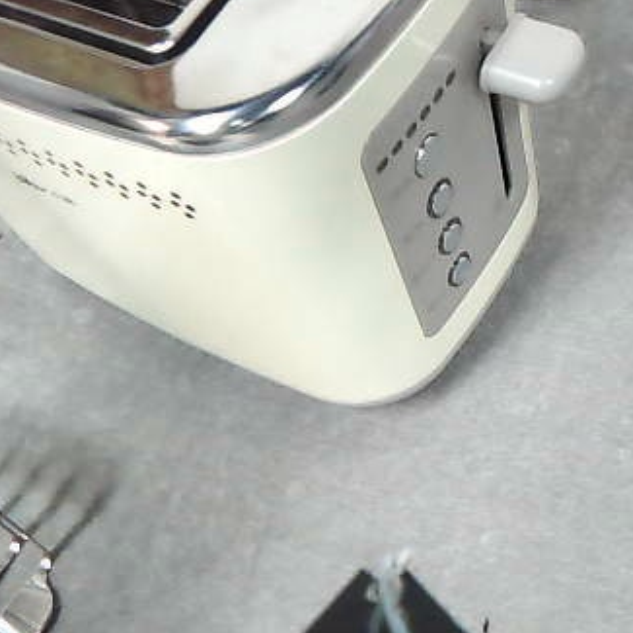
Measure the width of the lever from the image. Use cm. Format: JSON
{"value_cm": 2.9}
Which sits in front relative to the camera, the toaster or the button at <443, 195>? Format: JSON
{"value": "toaster"}
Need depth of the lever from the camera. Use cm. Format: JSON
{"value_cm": 28.0}
